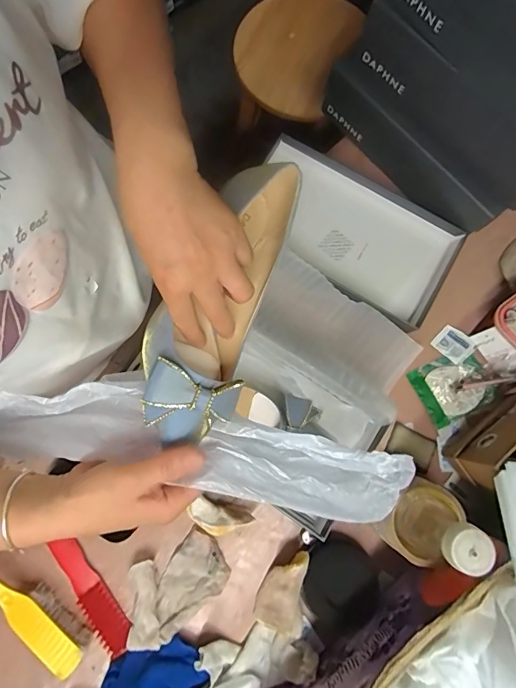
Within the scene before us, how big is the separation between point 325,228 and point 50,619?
2.026 ft

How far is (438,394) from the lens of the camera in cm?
61.1

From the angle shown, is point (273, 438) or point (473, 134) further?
point (473, 134)

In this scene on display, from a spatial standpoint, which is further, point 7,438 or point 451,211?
point 451,211

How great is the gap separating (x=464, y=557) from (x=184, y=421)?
27.8cm

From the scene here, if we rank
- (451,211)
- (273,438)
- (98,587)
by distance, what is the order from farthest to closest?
(451,211)
(98,587)
(273,438)

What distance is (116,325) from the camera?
0.408m

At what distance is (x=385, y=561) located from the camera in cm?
58.2

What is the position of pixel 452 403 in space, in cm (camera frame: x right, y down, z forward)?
(26.1, 7.7, 61.1)

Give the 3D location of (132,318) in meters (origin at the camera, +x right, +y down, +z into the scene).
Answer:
(-0.132, -0.028, 0.433)

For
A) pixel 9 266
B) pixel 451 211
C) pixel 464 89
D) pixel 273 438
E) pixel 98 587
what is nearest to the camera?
pixel 9 266

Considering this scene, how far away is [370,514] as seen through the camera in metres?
0.397

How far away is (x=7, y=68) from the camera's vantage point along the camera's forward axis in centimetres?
20.1

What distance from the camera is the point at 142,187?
0.931 feet

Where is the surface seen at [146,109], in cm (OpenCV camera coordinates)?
(-7.9, -16.5, 28.1)

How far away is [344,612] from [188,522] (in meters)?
0.212

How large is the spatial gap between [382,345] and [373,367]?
0.110 feet

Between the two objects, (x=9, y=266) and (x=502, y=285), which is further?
(x=502, y=285)

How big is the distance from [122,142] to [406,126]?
435 millimetres

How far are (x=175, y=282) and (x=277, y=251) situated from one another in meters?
0.100

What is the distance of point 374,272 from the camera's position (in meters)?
0.637

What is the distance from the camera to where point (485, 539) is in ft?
1.341

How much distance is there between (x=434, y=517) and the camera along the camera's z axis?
1.551 ft
